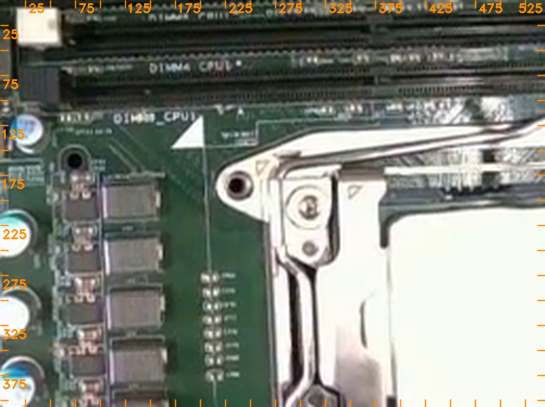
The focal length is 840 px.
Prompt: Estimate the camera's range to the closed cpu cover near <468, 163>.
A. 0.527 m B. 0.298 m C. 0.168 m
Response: C

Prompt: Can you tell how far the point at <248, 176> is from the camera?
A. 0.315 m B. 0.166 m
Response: B

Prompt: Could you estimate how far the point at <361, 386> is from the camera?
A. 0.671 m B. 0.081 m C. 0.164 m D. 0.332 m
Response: C

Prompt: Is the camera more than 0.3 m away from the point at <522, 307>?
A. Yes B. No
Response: B

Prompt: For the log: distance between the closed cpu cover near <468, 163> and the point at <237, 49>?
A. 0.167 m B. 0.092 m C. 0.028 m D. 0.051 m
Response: D

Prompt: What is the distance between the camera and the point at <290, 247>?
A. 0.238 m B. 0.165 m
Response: B

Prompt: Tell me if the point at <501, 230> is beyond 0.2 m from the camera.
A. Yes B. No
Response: B

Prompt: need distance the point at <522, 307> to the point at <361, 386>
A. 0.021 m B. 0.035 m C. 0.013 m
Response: B

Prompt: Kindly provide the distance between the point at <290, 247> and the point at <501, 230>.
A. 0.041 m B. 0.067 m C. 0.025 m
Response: A

